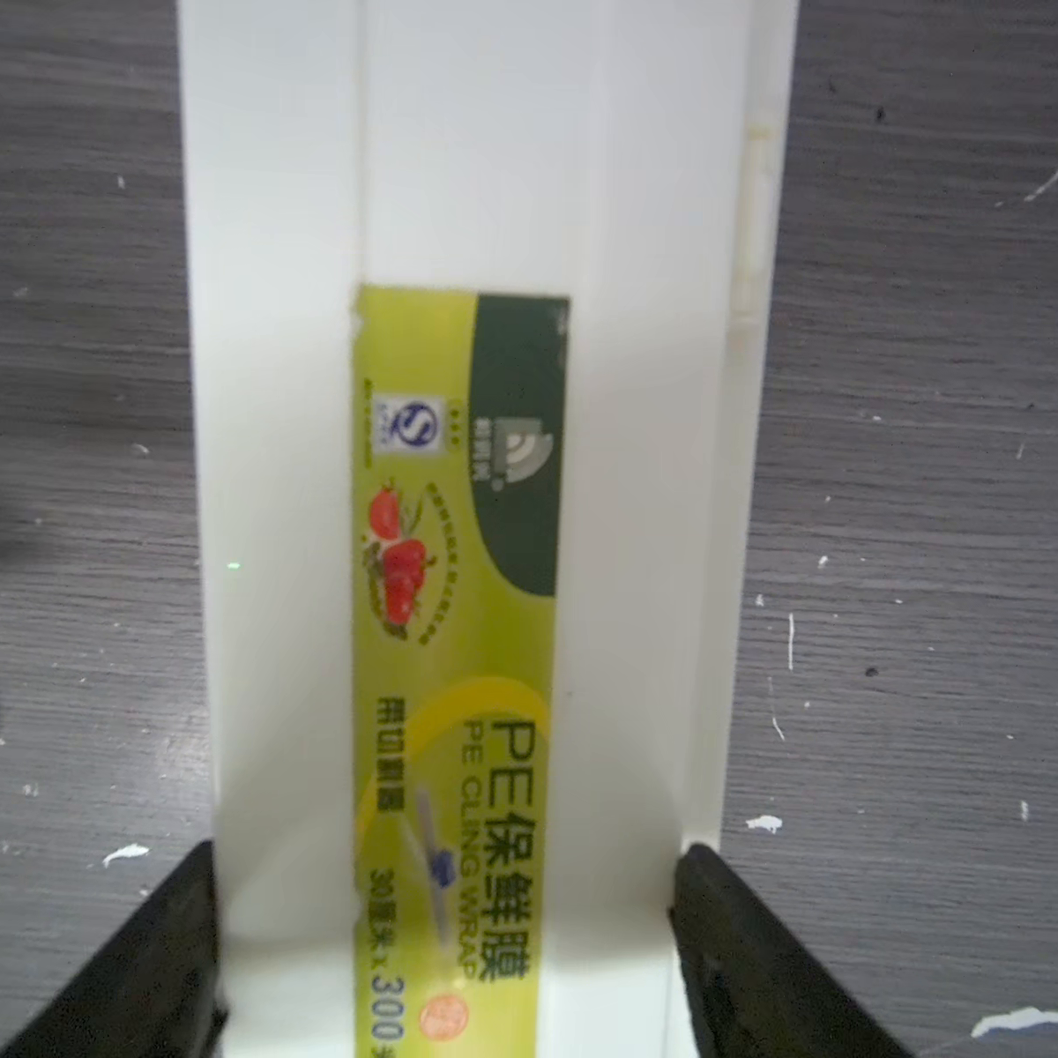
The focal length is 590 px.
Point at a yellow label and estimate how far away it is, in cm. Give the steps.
Pixel: (455, 358)
Endpoints: (354, 672), (551, 679)
Apparent span = sqrt((551 - 354)^2 + (679 - 672)^2) = 197 px
True span: about 2.7 cm
Depth = focal length * true span / apparent span = 590 * 2.7 / 197 = 8.1 cm
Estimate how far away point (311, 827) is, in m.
0.082
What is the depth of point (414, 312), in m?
0.077
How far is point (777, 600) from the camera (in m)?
0.177
